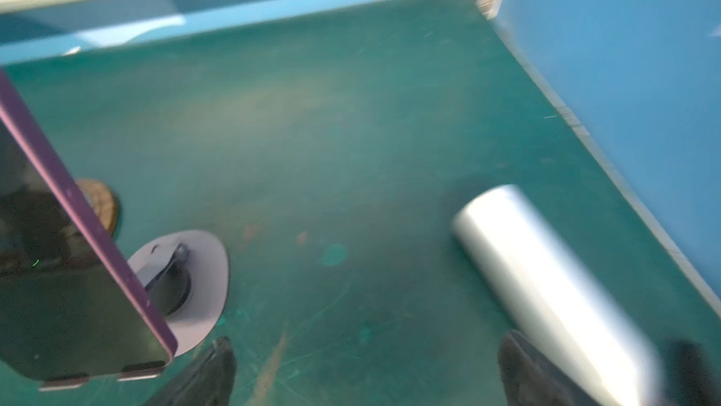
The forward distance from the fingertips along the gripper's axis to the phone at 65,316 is 0.022 m.
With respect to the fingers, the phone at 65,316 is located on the left.
